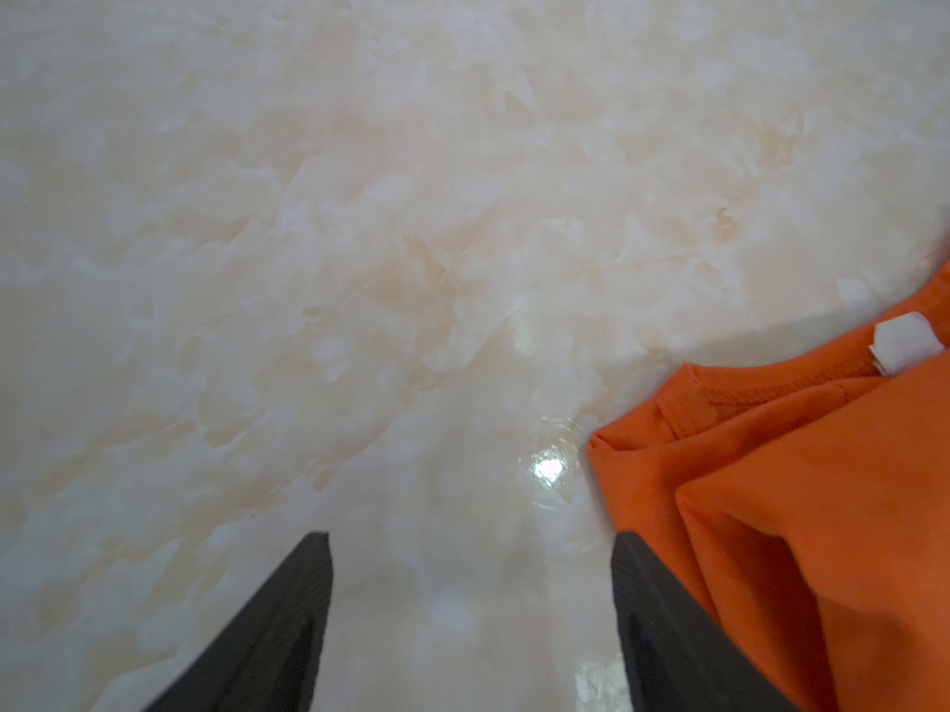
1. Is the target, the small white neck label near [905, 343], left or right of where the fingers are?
Right
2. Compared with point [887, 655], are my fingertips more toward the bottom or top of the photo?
Top
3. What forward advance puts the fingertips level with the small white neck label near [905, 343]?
7.6 centimeters
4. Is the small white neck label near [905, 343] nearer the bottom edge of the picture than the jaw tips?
No
